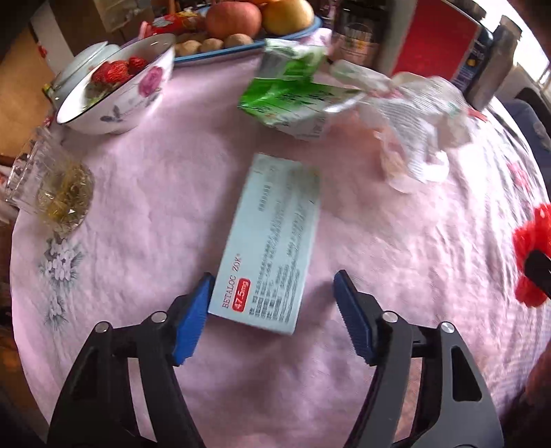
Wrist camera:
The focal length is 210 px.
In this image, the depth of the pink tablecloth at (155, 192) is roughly 13.9 centimetres.
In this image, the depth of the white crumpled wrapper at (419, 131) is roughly 9.4 centimetres.
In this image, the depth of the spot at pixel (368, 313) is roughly 7.6 centimetres.
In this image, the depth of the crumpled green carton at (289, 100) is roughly 14.9 centimetres.
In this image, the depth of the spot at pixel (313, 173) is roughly 13.1 centimetres.
